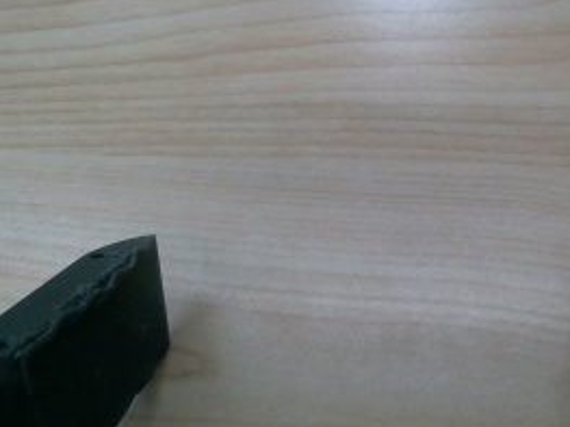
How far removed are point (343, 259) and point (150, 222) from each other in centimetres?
5.3

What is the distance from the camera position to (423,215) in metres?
0.121

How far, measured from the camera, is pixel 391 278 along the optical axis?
0.379ft

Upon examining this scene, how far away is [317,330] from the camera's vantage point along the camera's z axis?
0.113 metres

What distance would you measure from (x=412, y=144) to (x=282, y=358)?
2.68 inches

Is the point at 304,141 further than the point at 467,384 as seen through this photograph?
Yes

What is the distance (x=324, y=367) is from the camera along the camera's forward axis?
10.9 centimetres

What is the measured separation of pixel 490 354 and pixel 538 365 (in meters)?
0.011

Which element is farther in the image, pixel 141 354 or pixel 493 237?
pixel 493 237

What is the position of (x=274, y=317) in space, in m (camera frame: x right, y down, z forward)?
(-0.002, 0.025, 0.116)

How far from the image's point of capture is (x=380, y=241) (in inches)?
4.73

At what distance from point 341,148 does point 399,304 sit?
0.048m

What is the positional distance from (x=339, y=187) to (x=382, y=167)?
0.013m

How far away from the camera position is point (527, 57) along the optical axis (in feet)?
0.452

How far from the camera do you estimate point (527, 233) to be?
0.376ft

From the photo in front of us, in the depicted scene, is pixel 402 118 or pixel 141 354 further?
pixel 402 118

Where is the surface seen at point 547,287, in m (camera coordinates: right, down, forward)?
(0.065, 0.018, 0.108)

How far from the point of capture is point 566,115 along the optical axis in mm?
127

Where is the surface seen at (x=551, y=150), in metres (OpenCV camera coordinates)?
(0.075, -0.018, 0.123)

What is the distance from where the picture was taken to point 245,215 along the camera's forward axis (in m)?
0.129
